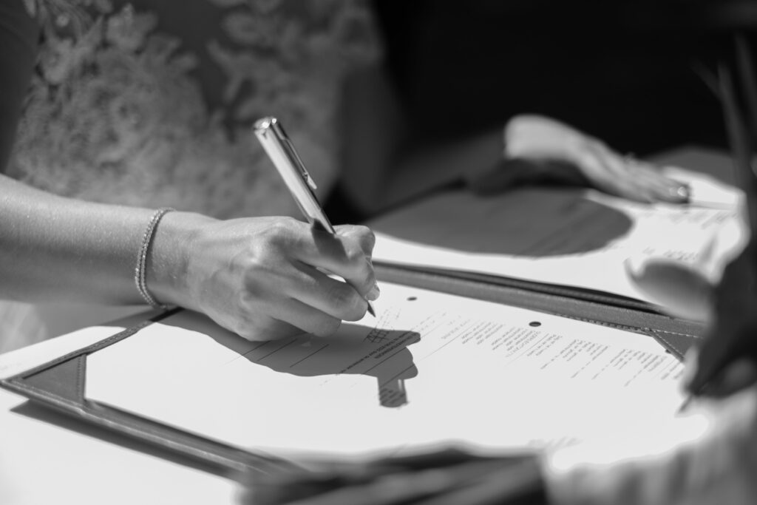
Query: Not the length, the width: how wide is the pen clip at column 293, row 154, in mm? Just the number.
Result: 4
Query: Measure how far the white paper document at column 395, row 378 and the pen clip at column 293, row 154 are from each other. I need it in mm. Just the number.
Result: 124
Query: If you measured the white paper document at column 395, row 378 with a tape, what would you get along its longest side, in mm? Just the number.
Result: 289
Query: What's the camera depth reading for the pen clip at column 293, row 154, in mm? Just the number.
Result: 613
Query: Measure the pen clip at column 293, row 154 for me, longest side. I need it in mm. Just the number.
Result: 41
